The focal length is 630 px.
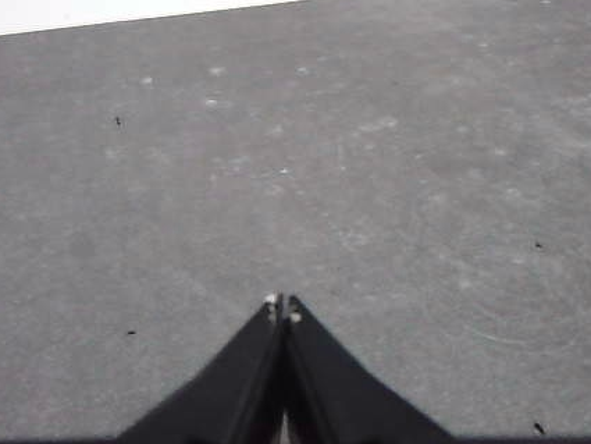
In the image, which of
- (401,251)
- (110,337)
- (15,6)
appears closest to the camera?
(110,337)

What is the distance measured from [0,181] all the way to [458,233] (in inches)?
12.03

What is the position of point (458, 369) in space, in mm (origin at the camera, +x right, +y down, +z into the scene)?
(71, 65, 283)

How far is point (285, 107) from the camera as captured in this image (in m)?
0.518

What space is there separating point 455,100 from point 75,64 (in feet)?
1.208

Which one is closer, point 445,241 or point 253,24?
point 445,241

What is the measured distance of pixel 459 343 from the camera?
29.6cm

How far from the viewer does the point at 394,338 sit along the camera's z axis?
299mm

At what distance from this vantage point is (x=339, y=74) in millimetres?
571

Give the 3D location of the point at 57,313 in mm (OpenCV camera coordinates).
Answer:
(-120, 46, 320)

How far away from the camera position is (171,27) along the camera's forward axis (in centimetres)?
70.5

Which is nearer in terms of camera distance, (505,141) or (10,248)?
(10,248)

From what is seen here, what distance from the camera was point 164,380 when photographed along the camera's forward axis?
28.3 cm

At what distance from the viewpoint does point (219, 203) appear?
399mm

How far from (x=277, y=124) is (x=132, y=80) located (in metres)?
0.173

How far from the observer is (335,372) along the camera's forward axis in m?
0.097

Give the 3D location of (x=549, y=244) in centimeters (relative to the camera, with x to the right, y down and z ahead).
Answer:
(14.0, 1.2, 35.3)

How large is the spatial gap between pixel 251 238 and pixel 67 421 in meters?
0.141

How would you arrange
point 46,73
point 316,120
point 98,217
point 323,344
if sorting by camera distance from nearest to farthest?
point 323,344
point 98,217
point 316,120
point 46,73

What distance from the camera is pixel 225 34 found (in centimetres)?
67.8

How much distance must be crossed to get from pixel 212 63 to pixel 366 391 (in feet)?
1.815

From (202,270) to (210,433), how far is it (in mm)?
267

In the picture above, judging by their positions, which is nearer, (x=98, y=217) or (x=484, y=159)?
(x=98, y=217)
